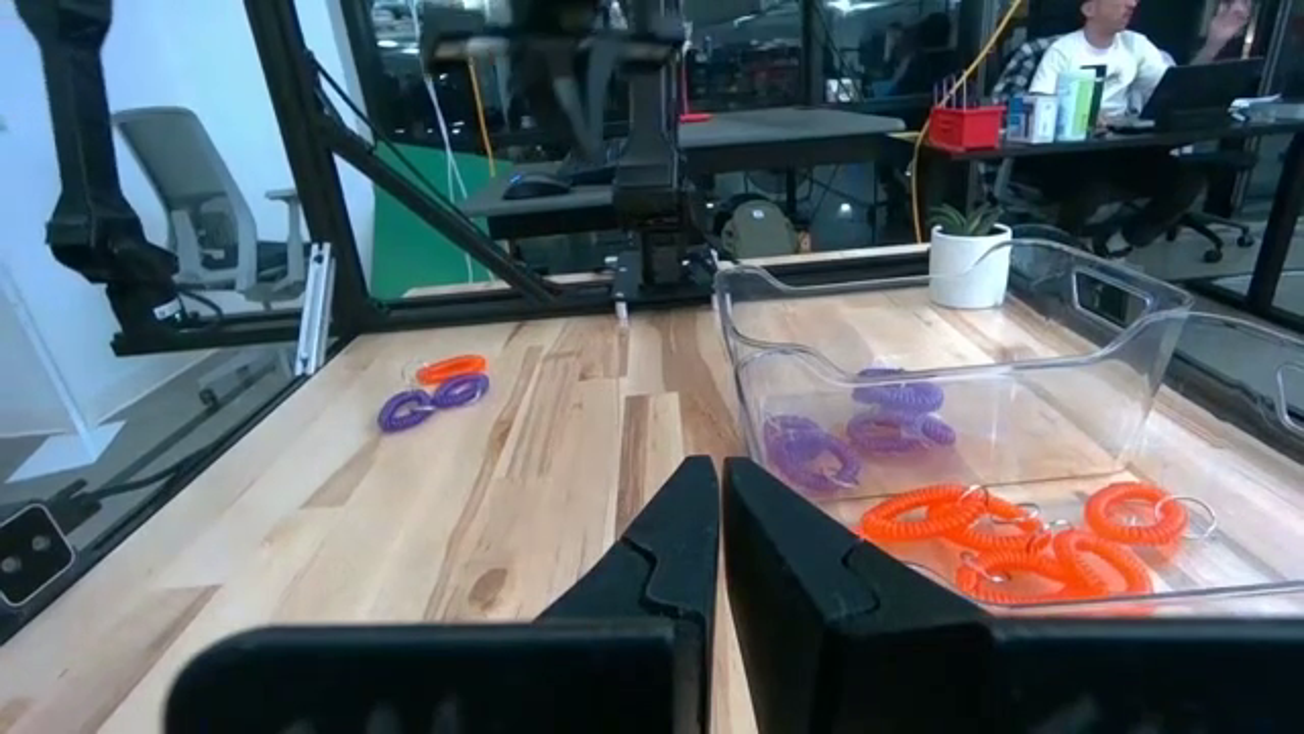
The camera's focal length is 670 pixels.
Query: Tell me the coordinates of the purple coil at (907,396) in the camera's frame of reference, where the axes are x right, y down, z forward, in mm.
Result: 135, 14, 360
